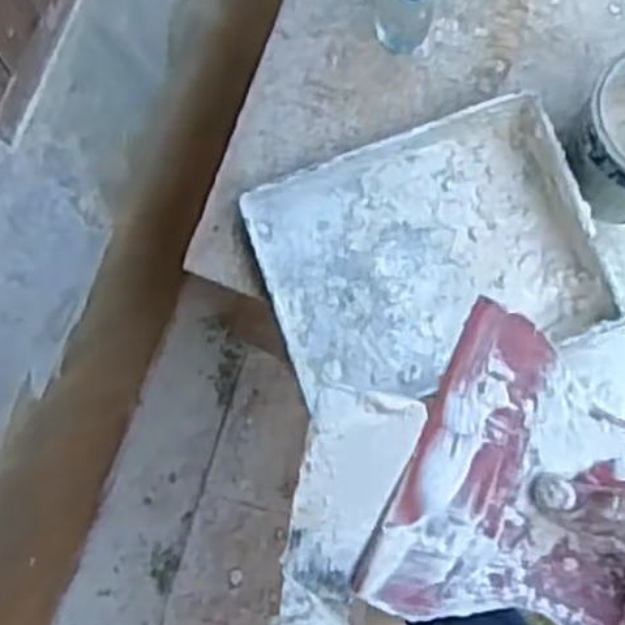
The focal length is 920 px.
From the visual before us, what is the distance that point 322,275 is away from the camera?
102.8cm

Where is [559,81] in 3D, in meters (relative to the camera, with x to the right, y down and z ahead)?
(0.301, -0.282, 1.103)

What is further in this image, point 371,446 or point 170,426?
point 170,426

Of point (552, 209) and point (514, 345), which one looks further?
point (552, 209)

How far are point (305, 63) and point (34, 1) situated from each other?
1.260 feet

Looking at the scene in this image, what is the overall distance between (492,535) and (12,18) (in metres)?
0.615

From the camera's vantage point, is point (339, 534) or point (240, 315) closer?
point (339, 534)

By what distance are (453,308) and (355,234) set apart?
13.7 cm

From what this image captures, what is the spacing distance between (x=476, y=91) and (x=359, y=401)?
2.750 feet

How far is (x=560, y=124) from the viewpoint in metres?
1.101

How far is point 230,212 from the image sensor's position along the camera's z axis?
104.1 centimetres

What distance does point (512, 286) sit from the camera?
1.036 m

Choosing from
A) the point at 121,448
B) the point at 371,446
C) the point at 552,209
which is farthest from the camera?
the point at 121,448

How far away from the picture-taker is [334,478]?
344 mm

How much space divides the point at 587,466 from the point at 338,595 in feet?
0.359

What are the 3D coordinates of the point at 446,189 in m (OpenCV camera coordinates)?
(0.153, -0.140, 1.040)

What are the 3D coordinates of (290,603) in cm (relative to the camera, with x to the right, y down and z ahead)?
(-0.8, 10.6, 34.7)

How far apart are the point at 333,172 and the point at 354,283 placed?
0.126 m

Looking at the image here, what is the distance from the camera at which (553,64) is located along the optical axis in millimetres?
1109

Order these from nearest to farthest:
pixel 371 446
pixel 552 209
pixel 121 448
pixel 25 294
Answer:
1. pixel 371 446
2. pixel 25 294
3. pixel 552 209
4. pixel 121 448

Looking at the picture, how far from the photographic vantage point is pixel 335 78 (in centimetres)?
109.6

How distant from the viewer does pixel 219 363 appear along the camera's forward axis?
1.547 meters

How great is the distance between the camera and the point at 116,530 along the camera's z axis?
1487mm
